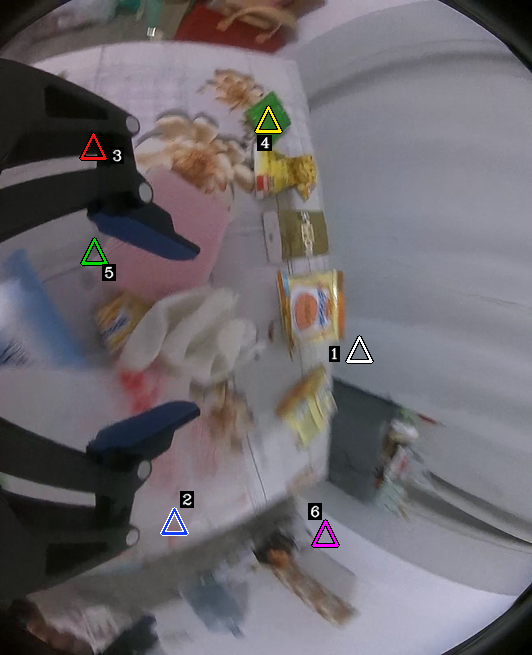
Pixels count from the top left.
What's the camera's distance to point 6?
I'd say 41.6 inches.
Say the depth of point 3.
I'd estimate 2.1 inches.
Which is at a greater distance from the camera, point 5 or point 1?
It's point 1.
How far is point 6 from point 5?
It's about 64.4 inches.
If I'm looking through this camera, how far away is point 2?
Estimated at 9.0 inches.
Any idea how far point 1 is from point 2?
roughly 33.8 inches
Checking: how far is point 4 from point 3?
9.4 inches or so.
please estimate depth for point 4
It's about 8.2 inches away.
